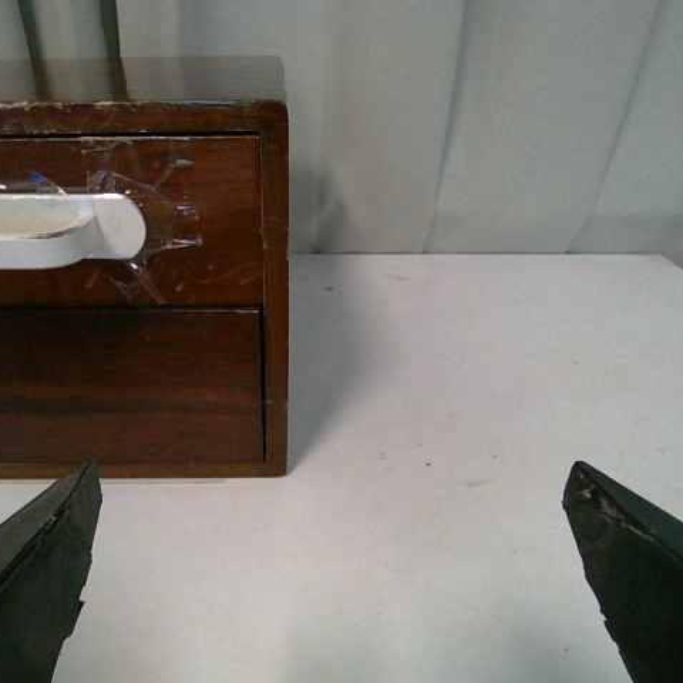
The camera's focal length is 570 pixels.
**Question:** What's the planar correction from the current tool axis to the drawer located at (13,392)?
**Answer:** The gripper should go 15.1 centimeters to the left and 10.5 centimeters down.

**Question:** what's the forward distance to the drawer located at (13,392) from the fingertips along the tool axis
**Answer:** The drawer located at (13,392): 17.8 centimeters.

